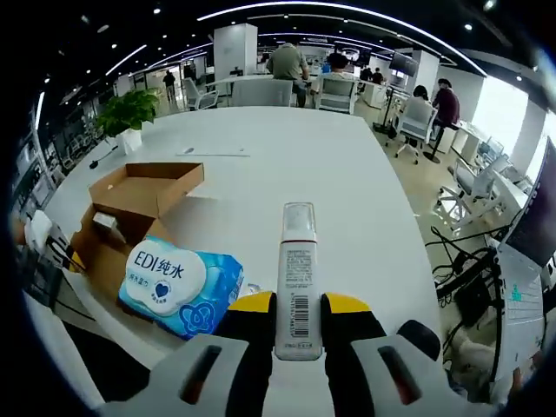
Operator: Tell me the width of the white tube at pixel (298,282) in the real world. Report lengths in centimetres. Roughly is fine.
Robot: 2
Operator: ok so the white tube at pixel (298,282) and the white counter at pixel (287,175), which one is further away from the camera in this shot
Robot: white counter
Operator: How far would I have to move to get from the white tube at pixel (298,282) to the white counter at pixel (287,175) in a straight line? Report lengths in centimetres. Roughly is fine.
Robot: 39
